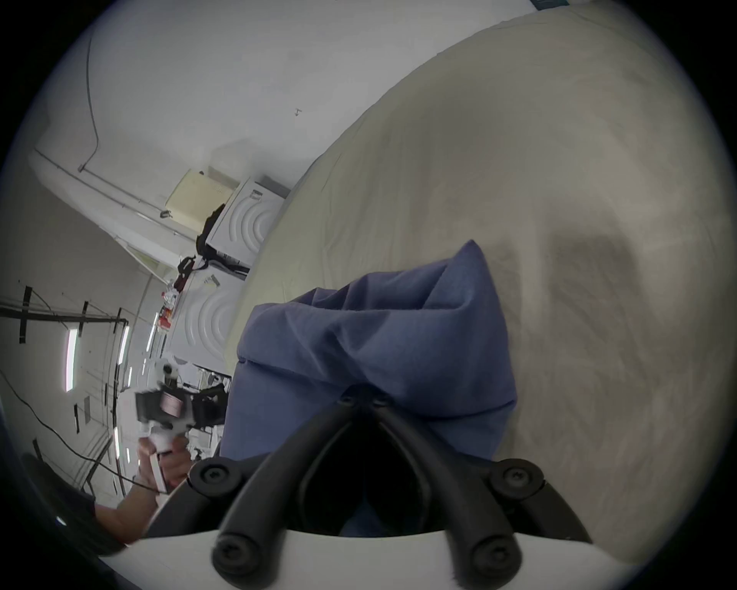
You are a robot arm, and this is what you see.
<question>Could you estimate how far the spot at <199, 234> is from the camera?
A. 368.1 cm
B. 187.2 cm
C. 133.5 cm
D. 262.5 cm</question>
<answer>C. 133.5 cm</answer>
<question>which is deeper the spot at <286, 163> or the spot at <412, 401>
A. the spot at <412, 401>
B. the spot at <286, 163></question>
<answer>B. the spot at <286, 163></answer>
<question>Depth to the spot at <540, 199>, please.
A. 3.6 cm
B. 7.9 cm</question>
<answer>B. 7.9 cm</answer>
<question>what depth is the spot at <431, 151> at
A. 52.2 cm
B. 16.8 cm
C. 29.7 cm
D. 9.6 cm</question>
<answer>B. 16.8 cm</answer>
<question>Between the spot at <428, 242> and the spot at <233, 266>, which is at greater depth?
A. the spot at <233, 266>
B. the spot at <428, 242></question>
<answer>A. the spot at <233, 266></answer>
